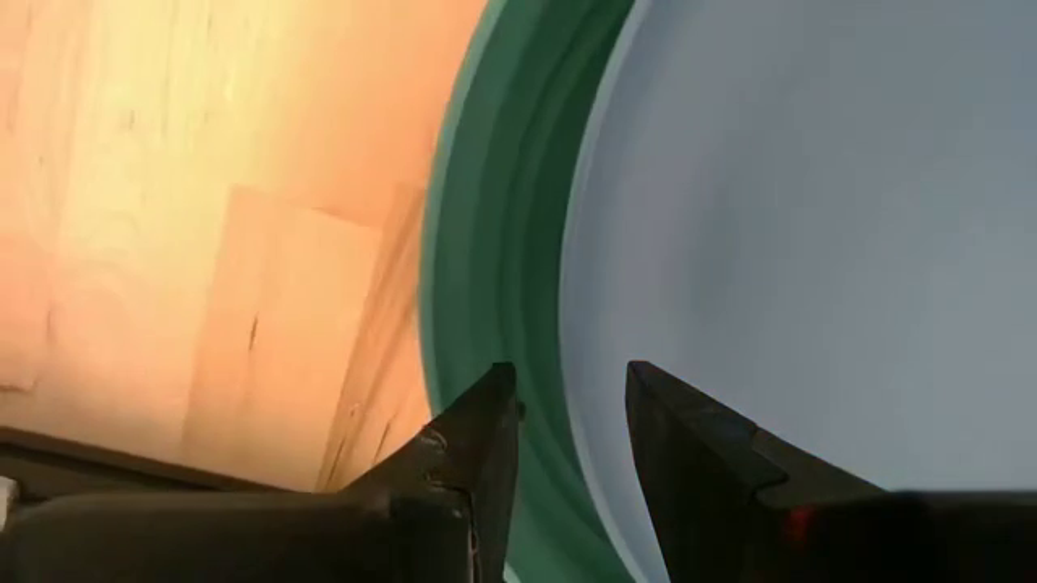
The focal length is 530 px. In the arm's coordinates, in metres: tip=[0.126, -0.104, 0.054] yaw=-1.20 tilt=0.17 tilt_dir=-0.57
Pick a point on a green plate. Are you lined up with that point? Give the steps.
Green plate: at (545, 39)
Where the gripper would land: (542, 335)
Offset right in the picture ≈ 0.001 m
Offset up in the picture ≈ 0.074 m
Picture right, in the arm's axes = (cos(yaw), sin(yaw)) = (cos(-1.20), sin(-1.20)) = (0.362, -0.932)
Picture up, in the arm's axes = (-sin(yaw), cos(yaw)) = (0.932, 0.362)
Move = offset right * picture right + offset up * picture up = 0.001 * (0.362, -0.932) + 0.074 * (0.932, 0.362) = (0.069, 0.026) m
New position = tip + move = (0.126, -0.104) + (0.069, 0.026) = (0.195, -0.078) m
Length of the move = sqrt(0.069^2 + 0.026^2) = 0.074 m
Lined up (within 0.02 m)? 0.074 >= 0.02, so no
